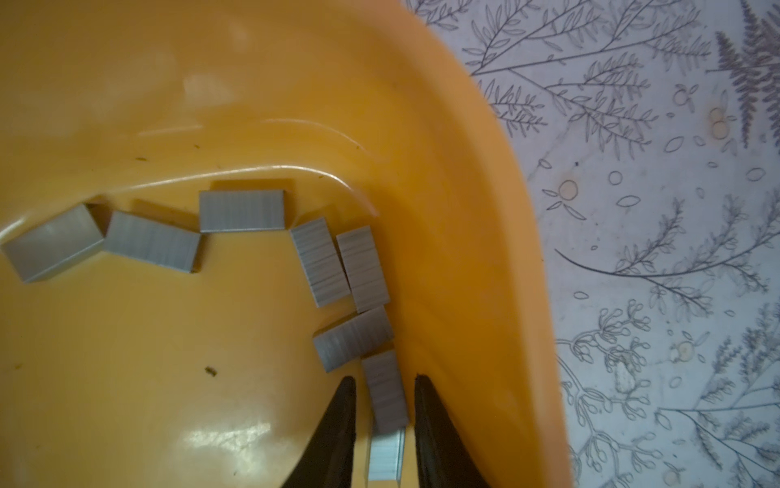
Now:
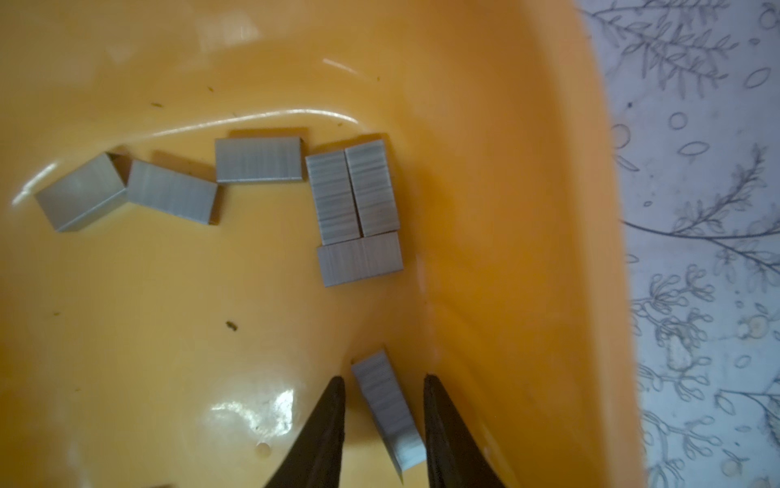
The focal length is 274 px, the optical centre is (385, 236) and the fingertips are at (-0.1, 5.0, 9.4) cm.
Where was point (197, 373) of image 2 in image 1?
[173, 416]
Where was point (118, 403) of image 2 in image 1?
[85, 452]
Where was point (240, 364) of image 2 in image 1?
[217, 407]
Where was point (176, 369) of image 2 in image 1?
[151, 414]
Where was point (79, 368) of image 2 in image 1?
[41, 420]
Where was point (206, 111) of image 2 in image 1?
[190, 165]
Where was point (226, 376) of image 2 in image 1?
[203, 419]
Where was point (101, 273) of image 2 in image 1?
[71, 321]
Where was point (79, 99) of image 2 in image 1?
[61, 155]
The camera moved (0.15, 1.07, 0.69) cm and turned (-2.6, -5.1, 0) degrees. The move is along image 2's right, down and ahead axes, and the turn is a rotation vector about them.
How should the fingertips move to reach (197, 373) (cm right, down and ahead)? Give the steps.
Match in image 1: (173, 416)
Lens distortion: small, but non-square pixels can throw off triangulation
Depth by eye ~ 9.6 cm
Right of the camera ~ -6.6 cm
Down from the camera ~ 4.5 cm
From the fingertips = (right, down, depth) - fingertips = (-6.6, 4.5, 9.6) - (-0.1, 5.0, 9.4) = (-6.5, -0.5, 0.2) cm
Between the fingers? no
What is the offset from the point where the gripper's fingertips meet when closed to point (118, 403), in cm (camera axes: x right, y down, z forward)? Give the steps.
Match in image 1: (85, 452)
Lens distortion: small
With the camera's turn undone = (85, 452) rotated by (2.6, 5.1, 0) degrees = (142, 416)
Disparity in x = 142 - 118 = 24 px
Pixels from centre = 142 - 385 = -243 px
Depth = (focal length * move right - pixels from centre * move ahead) / disparity = (274 * 0.15 - (-243) * 0.69) / 24 = (41.1 - (-167.67)) / 24 = 208.77 / 24 = 8.7 cm
Right of the camera ~ -8.5 cm
Down from the camera ~ 5.0 cm
From the fingertips = (right, down, depth) - fingertips = (-8.5, 5.0, 8.7) - (-0.1, 5.0, 9.4) = (-8.4, 0.0, -0.7) cm
Between the fingers? no
